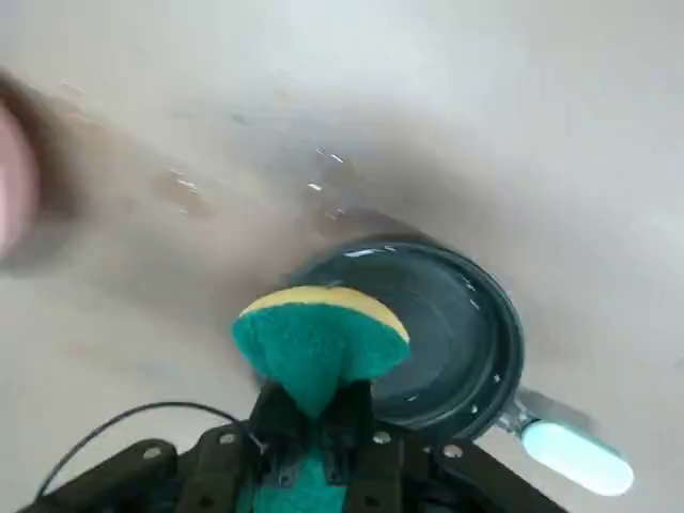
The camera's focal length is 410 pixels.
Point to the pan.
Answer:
470,311
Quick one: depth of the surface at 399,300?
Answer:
I'd say 26.4 cm.
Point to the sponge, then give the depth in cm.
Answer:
320,345, 12.9 cm
